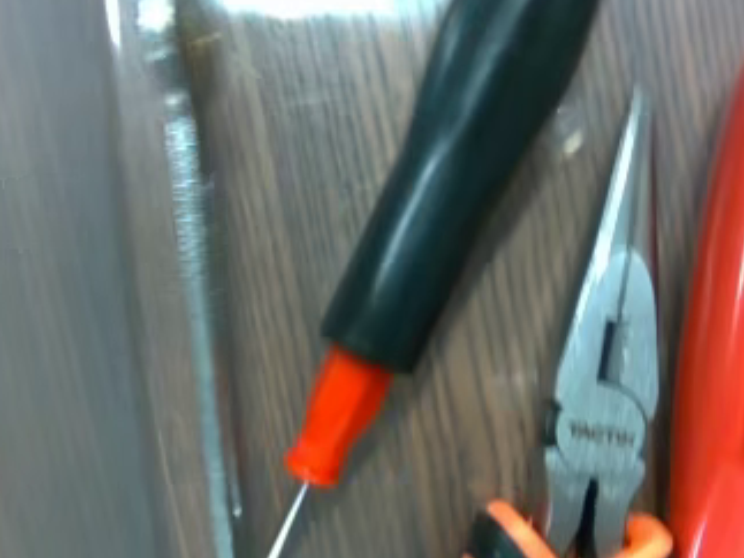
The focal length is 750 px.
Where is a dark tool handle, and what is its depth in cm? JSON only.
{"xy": [521, 10], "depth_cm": 11.6}
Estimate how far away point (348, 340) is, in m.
0.123
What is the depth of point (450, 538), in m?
0.144
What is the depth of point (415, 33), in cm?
13.3
